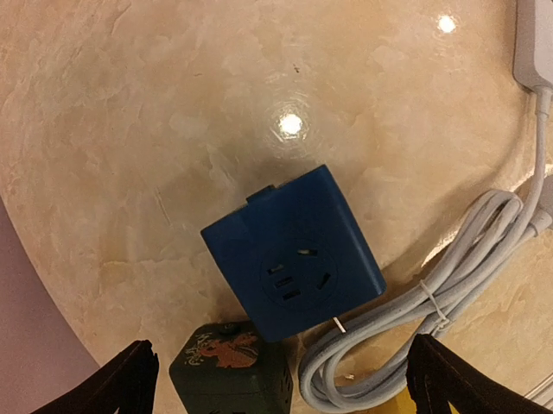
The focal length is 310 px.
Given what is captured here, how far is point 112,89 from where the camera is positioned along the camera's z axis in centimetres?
17.8

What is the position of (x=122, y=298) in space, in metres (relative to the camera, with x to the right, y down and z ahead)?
(-0.115, 0.068, 0.200)

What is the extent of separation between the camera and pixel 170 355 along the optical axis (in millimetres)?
202

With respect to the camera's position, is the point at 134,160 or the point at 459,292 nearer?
the point at 459,292

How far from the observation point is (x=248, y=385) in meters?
0.132

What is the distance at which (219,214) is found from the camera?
181 mm

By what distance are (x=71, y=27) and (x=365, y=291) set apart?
0.275m

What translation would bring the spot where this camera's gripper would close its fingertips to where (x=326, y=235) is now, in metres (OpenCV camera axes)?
(0.017, -0.040, 0.021)

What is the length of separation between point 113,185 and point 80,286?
0.305 ft

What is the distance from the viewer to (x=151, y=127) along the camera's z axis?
178mm

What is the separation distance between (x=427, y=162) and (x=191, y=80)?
0.490 ft

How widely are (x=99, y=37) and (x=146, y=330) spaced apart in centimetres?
22.2

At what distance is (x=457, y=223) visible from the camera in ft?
0.539

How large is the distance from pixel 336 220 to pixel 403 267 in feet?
0.279

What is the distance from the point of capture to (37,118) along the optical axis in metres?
0.189

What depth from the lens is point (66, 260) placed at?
7.99 inches

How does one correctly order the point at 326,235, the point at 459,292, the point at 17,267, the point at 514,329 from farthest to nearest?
the point at 17,267, the point at 514,329, the point at 459,292, the point at 326,235

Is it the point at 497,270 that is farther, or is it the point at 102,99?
the point at 102,99

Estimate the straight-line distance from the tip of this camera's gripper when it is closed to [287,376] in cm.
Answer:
9.4

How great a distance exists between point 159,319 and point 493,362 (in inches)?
10.11

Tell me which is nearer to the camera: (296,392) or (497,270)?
(497,270)

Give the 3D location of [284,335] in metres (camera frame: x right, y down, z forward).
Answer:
(0.003, 0.054, 0.122)

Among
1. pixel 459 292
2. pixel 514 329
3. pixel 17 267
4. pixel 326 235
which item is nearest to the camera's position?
pixel 326 235

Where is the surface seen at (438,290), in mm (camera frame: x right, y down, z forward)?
(88, 45, 147)

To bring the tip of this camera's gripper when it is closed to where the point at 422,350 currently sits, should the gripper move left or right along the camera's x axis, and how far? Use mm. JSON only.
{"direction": "right", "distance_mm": 46}

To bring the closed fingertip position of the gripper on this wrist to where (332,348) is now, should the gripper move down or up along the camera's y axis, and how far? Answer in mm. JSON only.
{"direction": "down", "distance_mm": 28}

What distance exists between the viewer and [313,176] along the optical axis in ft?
0.376
